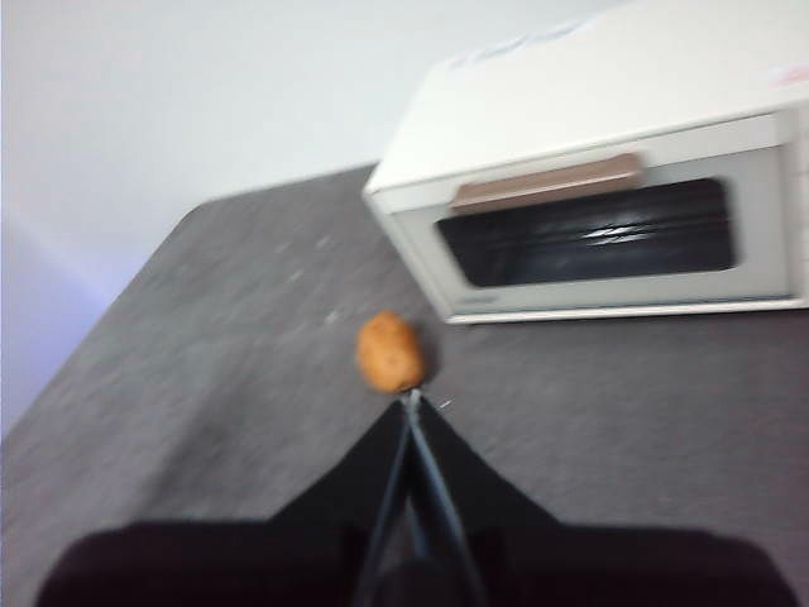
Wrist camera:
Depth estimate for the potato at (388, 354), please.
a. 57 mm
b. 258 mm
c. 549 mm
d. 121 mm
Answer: c
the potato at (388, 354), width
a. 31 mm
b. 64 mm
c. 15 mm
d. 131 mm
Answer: b
